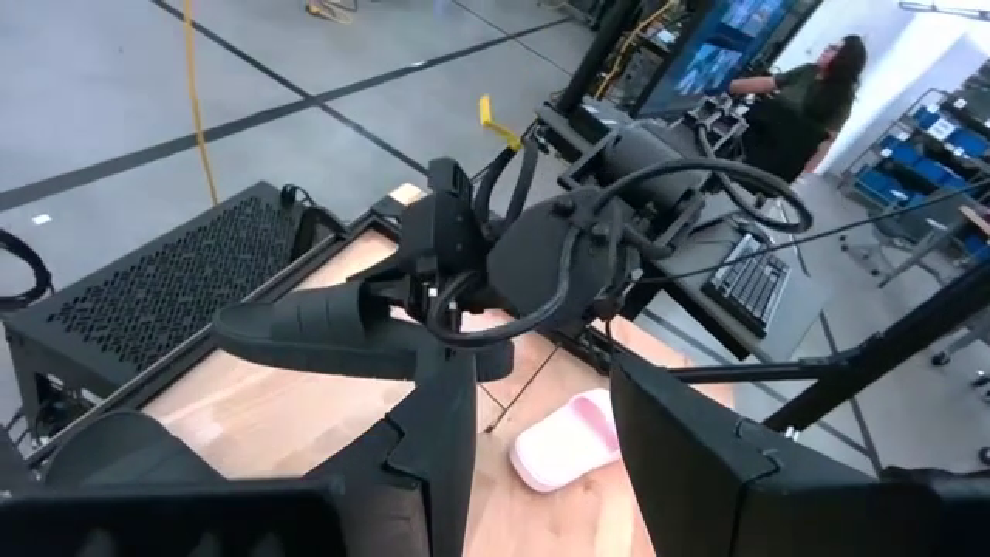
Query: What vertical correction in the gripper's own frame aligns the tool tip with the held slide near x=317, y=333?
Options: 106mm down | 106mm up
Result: 106mm down
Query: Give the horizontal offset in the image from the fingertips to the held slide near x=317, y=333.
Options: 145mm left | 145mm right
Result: 145mm left
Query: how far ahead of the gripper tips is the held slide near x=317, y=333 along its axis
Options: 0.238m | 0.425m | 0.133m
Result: 0.238m
